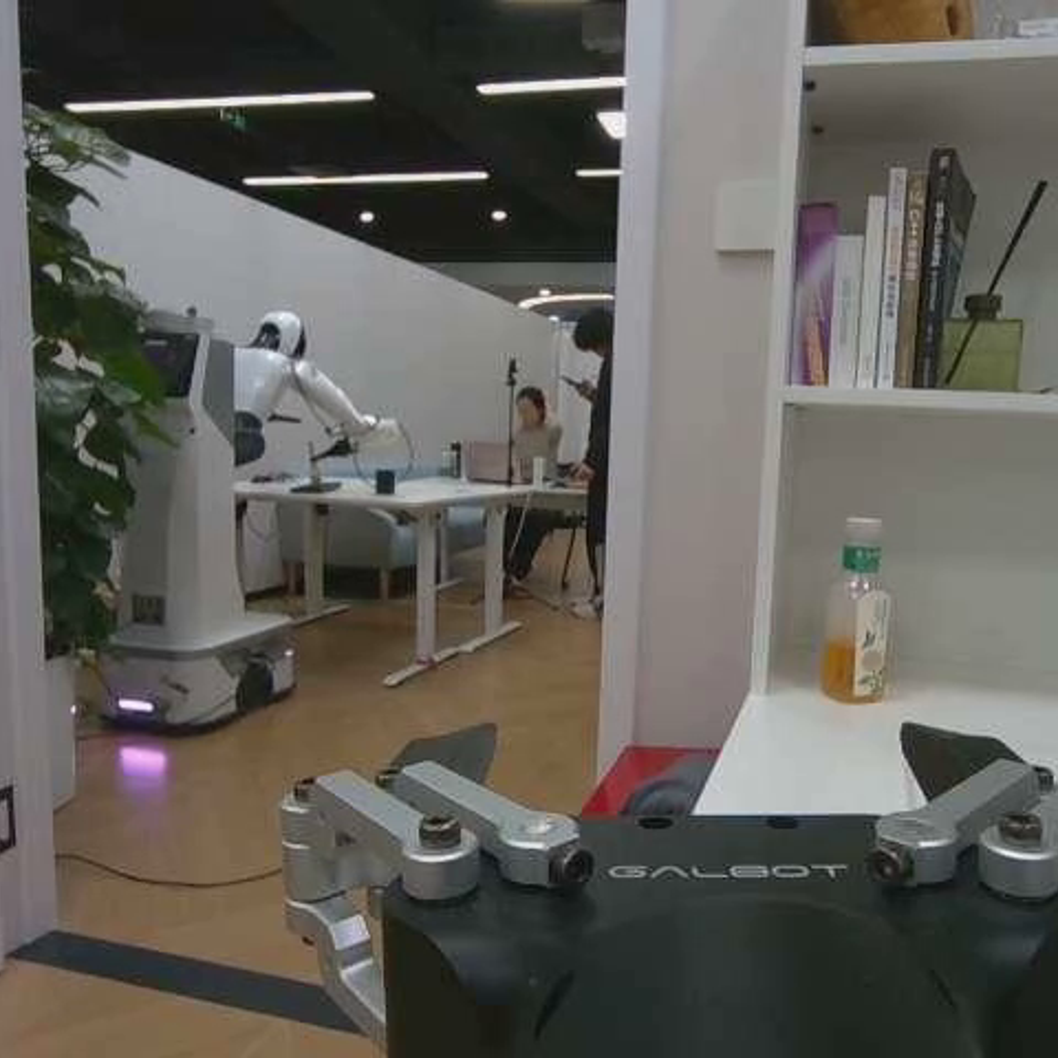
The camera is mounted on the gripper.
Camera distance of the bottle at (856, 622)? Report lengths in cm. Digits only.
94.6

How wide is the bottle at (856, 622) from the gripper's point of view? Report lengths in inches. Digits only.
2.6

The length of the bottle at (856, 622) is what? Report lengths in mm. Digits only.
202

